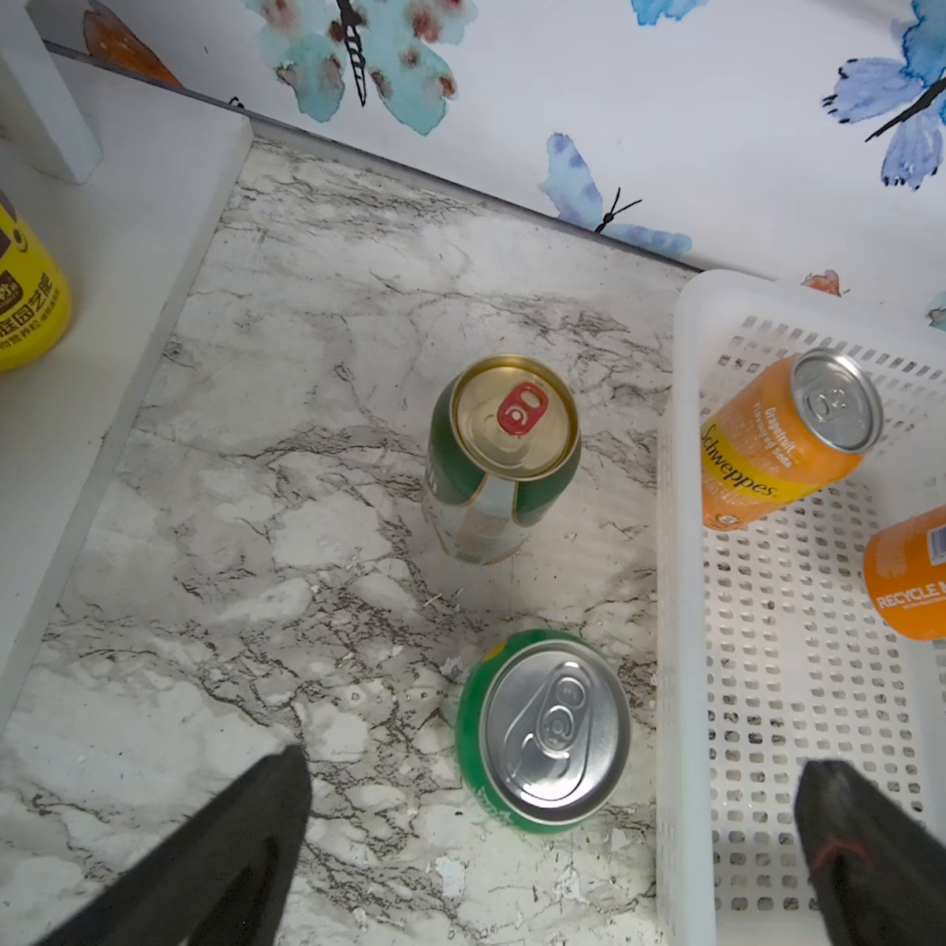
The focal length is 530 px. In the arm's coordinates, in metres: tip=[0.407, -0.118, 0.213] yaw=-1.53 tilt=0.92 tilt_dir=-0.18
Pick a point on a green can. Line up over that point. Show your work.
Green can: at (541, 727)
Going straight down, the gripper lands at: (475, 763)
Offset right in the picture ≈ 0.020 m
Offset up in the picture ≈ 0.010 m
Picture right, in the arm's axes = (cos(yaw), sin(yaw)) = (cos(-1.53), sin(-1.53)) = (0.041, -0.999)
Picture up, in the arm's axes = (-sin(yaw), cos(yaw)) = (0.999, 0.041)
Move = offset right · picture right + offset up · picture up = 0.020 · (0.041, -0.999) + 0.010 · (0.999, 0.041) = (0.011, -0.020) m
Goal = tip + move = (0.407, -0.118) + (0.011, -0.020) = (0.418, -0.138) m
Distance to move = √(0.011² + (-0.020)²) = 0.023 m
Lined up before moving (within 0.02 m)? 0.023 ≥ 0.02, so no
